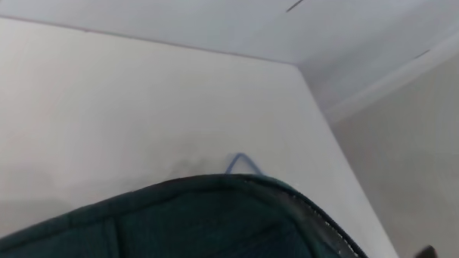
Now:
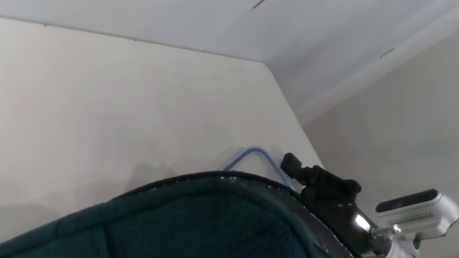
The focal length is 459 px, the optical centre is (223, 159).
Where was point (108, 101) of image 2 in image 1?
[143, 103]
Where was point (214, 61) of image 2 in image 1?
[245, 64]
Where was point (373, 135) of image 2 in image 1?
[405, 138]
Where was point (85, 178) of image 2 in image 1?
[120, 178]
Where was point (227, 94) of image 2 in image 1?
[258, 97]
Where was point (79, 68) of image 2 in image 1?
[116, 72]
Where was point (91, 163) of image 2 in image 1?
[126, 164]
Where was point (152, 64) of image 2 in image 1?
[185, 68]
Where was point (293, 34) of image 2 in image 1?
[326, 37]
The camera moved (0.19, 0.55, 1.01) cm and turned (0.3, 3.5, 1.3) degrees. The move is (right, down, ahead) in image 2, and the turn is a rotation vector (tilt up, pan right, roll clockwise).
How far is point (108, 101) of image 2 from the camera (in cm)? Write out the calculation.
Same point in image 1: (143, 103)
Lens distortion: small
Without the rotation = (143, 103) rotated by (-0.3, -3.5, -1.3) degrees = (113, 107)
Shift in y = 107 - 101 = 6 px, too small to triangulate
Estimated depth ≈ 47.8 cm
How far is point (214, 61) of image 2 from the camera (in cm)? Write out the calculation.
Same point in image 1: (245, 64)
Lens distortion: small
Without the rotation = (245, 64) rotated by (-0.3, -3.5, -1.3) degrees = (215, 66)
Shift in y = 66 - 61 = 5 px, too small to triangulate
Estimated depth ≈ 70.6 cm
